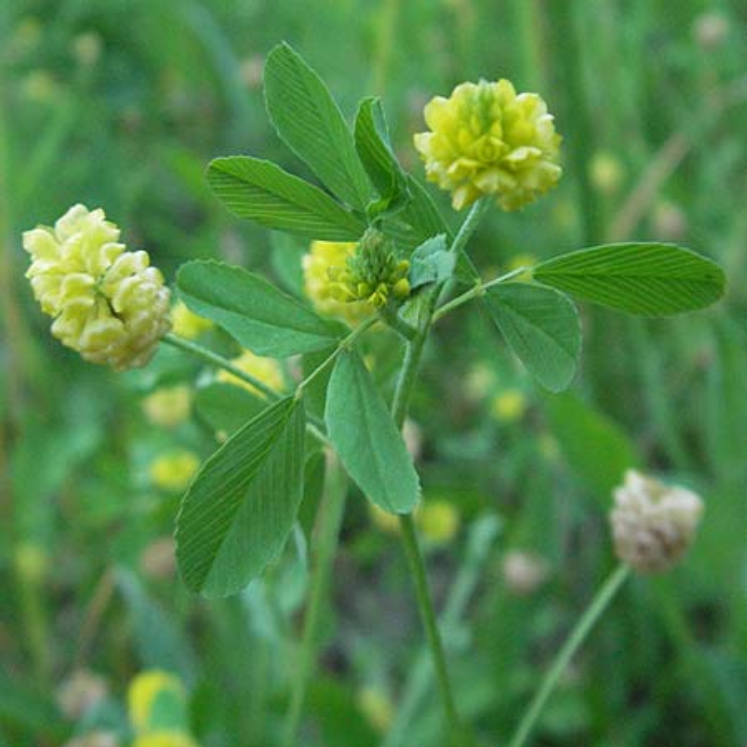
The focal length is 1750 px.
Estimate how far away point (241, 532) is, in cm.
13.9
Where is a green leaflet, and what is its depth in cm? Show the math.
Pixel: (243, 502)
Edge pixels: (200, 591), (294, 399)
Apparent size = √((294 − 200)² + (591 − 399)²) = 214 px
True size ≈ 1.7 cm
Depth = focal length × true size ÷ apparent size = 1750 × 1.7 ÷ 214 = 13.9 cm
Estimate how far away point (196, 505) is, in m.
0.14
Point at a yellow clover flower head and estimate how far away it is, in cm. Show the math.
Pixel: (97, 289)
Edge pixels: (45, 226), (150, 359)
Apparent size = √((150 − 45)² + (359 − 226)²) = 169 px
True size ≈ 1.3 cm
Depth = focal length × true size ÷ apparent size = 1750 × 1.3 ÷ 169 = 13.5 cm
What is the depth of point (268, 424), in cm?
13.9
